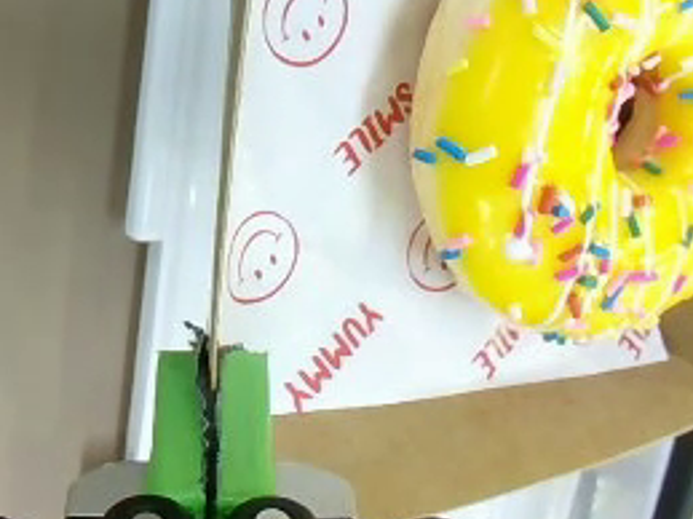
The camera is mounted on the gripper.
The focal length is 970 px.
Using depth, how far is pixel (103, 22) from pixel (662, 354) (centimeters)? About 24.5 cm.
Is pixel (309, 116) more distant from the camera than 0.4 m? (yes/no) No.
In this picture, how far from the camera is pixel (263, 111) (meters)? About 0.191 m.
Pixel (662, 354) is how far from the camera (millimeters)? About 317 mm.
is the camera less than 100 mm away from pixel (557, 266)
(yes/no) No.
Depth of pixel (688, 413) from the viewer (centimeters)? About 29.1 cm.
